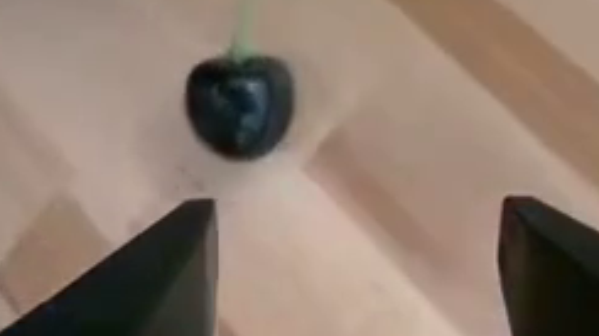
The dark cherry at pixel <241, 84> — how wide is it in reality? 2.4 centimeters.
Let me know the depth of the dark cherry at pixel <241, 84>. 17.5 centimeters.
